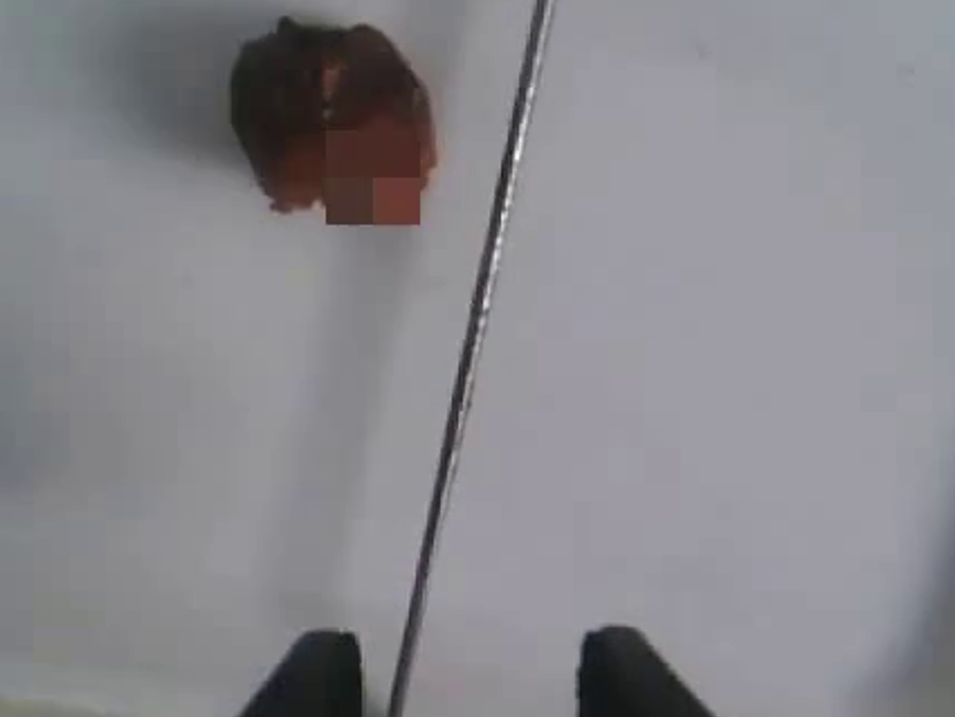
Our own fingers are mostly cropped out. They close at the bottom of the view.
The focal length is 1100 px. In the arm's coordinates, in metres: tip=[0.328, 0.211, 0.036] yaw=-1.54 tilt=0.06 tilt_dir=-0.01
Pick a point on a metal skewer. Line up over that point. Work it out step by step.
Metal skewer: at (533, 64)
Going straight down, the gripper lands at: (467, 536)
Error right in the image ≈ 0.007 m
Error up in the image ≈ 0.068 m
Image right, in the arm's axes = (cos(yaw), sin(yaw)) = (cos(-1.54), sin(-1.54)) = (0.031, -1.000)
Image up, in the arm's axes = (-sin(yaw), cos(yaw)) = (1.000, 0.031)
Move = error right · image right + error up · image up = 0.007 · (0.031, -1.000) + 0.068 · (1.000, 0.031) = (0.068, -0.005) m
Goal = tip + move = (0.328, 0.211) + (0.068, -0.005) = (0.396, 0.206) m
Length of the move = √(0.068² + (-0.005)²) = 0.068 m
Lined up before the move (within 0.02 m)? 0.068 ≥ 0.02, so no
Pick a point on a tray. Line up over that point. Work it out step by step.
Tray: at (832, 356)
Going straight down, the gripper lands at: (467, 536)
Error right in the image ≈ 0.052 m
Error up in the image ≈ 0.029 m
Image right, in the arm's axes = (cos(yaw), sin(yaw)) = (cos(-1.54), sin(-1.54)) = (0.031, -1.000)
Image up, in the arm's axes = (-sin(yaw), cos(yaw)) = (1.000, 0.031)
Move = error right · image right + error up · image up = 0.052 · (0.031, -1.000) + 0.029 · (1.000, 0.031) = (0.031, -0.051) m
Goal = tip + move = (0.328, 0.211) + (0.031, -0.051) = (0.359, 0.160) m
Length of the move = √(0.031² + (-0.051)²) = 0.060 m
Lined up before the move (within 0.02 m)? 0.060 ≥ 0.02, so no
